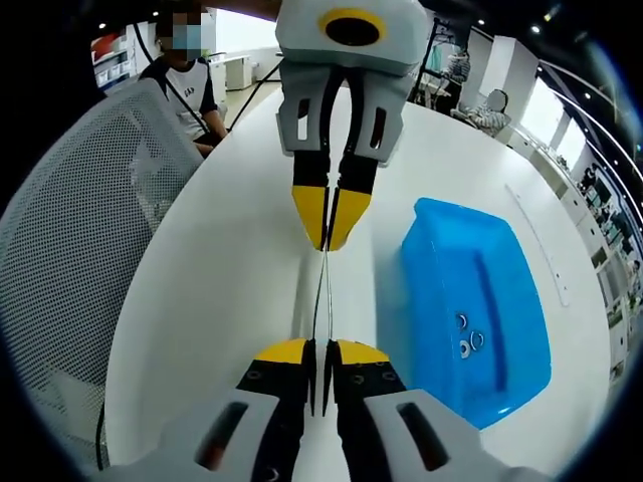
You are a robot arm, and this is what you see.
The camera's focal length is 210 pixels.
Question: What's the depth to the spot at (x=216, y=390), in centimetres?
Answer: Around 10.1 centimetres.

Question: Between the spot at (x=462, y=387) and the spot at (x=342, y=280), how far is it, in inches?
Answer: Around 5.3 inches.

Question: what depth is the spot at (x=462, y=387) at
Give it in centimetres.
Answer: Around 11.0 centimetres.

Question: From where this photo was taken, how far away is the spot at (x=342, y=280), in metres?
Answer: Around 0.162 metres.

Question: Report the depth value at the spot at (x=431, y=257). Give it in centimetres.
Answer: Around 12.7 centimetres.

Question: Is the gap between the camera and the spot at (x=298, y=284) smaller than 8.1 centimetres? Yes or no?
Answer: No.

